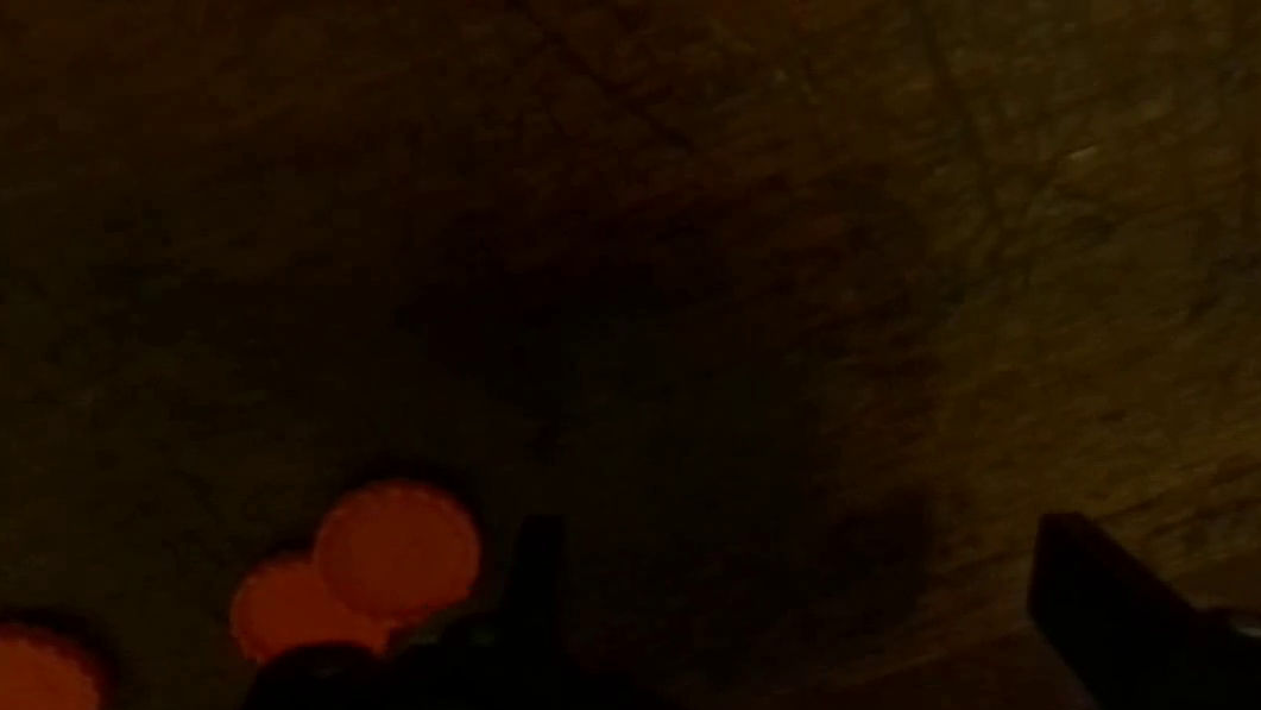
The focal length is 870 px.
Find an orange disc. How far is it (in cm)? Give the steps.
Location: (396, 542)
Opposite edges: (315, 548), (479, 548)
Size in the image = 479 - 315 = 164 px
Physical size ~ 3.1 cm
Distance = focal length * physical size / size in the image = 870 * 3.1 / 164 = 16.4 cm
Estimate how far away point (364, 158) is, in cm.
13.8
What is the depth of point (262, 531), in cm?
17.3
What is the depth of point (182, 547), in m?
0.173
